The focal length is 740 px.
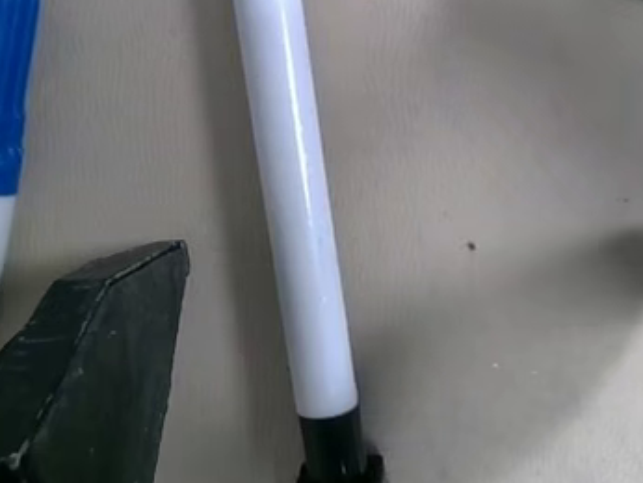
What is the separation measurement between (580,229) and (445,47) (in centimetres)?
3.4

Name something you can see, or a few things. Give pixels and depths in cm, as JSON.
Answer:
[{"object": "black-capped marker", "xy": [294, 182], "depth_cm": 10.2}]

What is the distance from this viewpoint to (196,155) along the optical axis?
11.2 cm

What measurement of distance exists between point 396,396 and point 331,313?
1.9cm

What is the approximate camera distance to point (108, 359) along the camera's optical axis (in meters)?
0.08

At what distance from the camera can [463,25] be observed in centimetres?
10.5

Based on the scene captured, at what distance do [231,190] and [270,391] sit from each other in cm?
3.2

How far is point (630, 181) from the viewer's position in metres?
0.11

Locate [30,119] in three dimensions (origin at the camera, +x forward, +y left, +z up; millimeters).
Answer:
(113, 45, 19)

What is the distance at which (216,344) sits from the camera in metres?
0.12

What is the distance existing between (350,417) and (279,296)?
0.02 metres

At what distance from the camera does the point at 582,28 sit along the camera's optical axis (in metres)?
0.10

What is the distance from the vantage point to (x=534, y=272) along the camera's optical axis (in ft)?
0.36

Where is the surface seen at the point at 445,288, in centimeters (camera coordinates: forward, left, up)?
(11.0, -1.9, -0.7)

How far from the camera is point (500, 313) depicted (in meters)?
0.11
